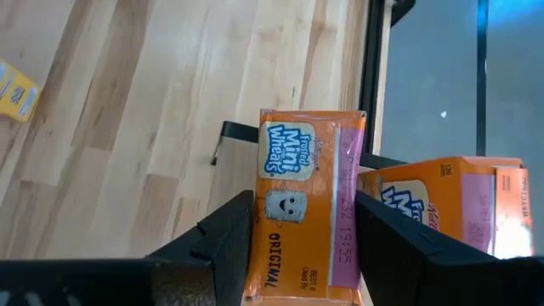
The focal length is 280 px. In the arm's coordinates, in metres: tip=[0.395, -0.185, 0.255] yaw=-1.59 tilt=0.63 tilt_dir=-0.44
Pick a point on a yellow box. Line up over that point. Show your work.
Yellow box: at (19, 89)
Spot straight below the gripper: (304, 200)
Gap right in the picture ≈ -0.222 m
Gap up in the picture ≈ 0.116 m
Picture right, in the arm's axes = (cos(yaw), sin(yaw)) = (cos(-1.59), sin(-1.59)) = (-0.019, -1.000)
Picture up, in the arm's axes = (-sin(yaw), cos(yaw)) = (1.000, -0.019)
Move = gap right × picture right + gap up × picture up = -0.222 × (-0.019, -1.000) + 0.116 × (1.000, -0.019) = (0.120, 0.220) m
New position = tip + move = (0.395, -0.185) + (0.120, 0.220) = (0.515, 0.035) m
Distance to move = √(0.120² + 0.220²) = 0.251 m
Already lined up (within 0.02 m)? 0.251 ≥ 0.02, so no
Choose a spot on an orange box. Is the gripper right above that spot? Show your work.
Orange box: at (303, 257)
Spot straight below the gripper: (304, 200)
Gap right in the picture ≈ -0.007 m
Gap up in the picture ≈ -0.019 m
Picture right, in the arm's axes = (cos(yaw), sin(yaw)) = (cos(-1.59), sin(-1.59)) = (-0.019, -1.000)
Picture up, in the arm's axes = (-sin(yaw), cos(yaw)) = (1.000, -0.019)
Move = gap right × picture right + gap up × picture up = -0.007 × (-0.019, -1.000) + (-0.019) × (1.000, -0.019) = (-0.019, 0.007) m
New position = tip + move = (0.395, -0.185) + (-0.019, 0.007) = (0.376, -0.178) m
Distance to move = √((-0.019)² + 0.007²) = 0.02025 m
Lined up (within 0.02 m)? 0.02025 ≥ 0.02, so no
